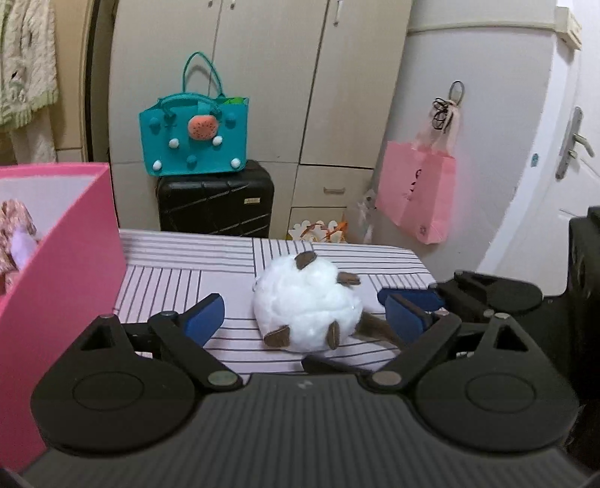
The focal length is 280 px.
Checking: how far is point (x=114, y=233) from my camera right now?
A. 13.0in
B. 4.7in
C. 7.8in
C. 7.8in
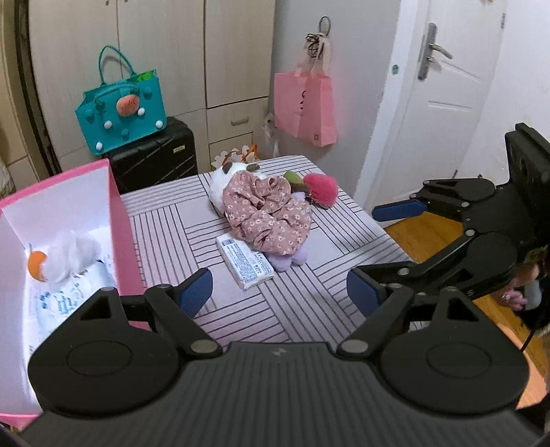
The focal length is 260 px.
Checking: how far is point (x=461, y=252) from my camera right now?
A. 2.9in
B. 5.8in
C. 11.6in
B. 5.8in
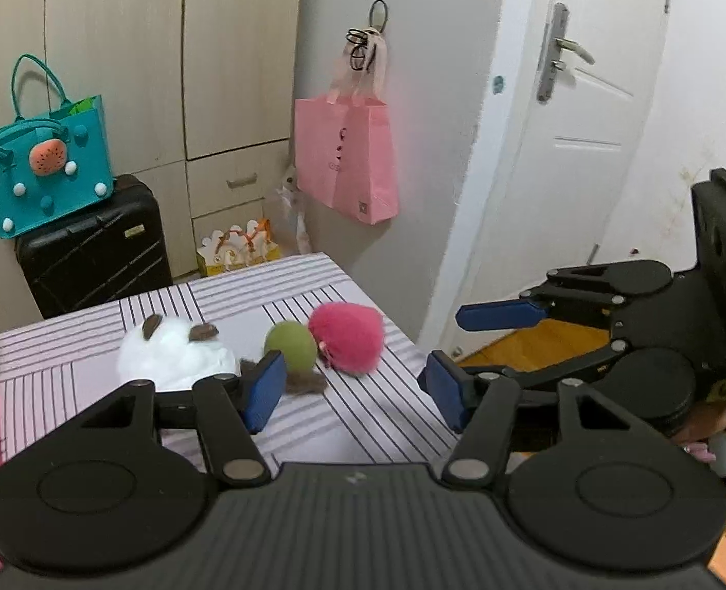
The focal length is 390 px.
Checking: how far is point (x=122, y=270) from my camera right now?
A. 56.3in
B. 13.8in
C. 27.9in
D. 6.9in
C. 27.9in
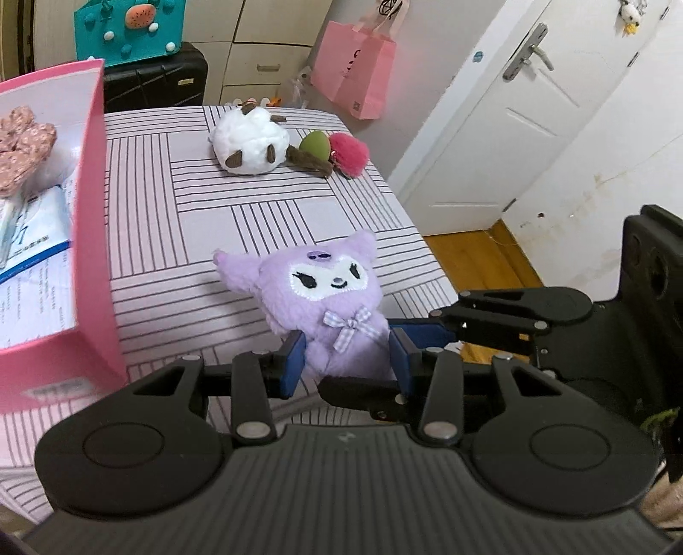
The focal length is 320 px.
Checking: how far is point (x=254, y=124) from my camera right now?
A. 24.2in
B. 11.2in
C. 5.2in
B. 11.2in
